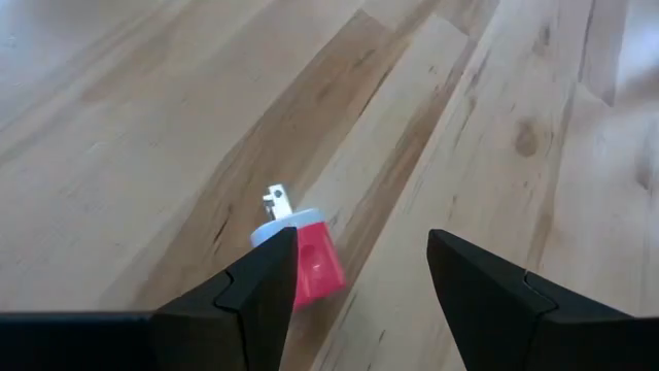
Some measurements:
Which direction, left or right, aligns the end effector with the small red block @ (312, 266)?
Confirmed: left.

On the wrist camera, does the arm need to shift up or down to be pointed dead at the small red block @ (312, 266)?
Down, in the image.

